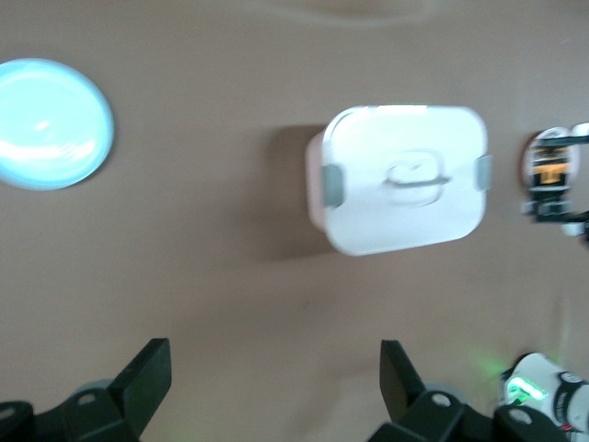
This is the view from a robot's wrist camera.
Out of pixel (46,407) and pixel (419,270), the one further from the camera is pixel (419,270).
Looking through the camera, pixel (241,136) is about 65.1 cm away.
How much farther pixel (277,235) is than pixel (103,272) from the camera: 10.1 cm.
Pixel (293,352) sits 74.0 cm from the camera.
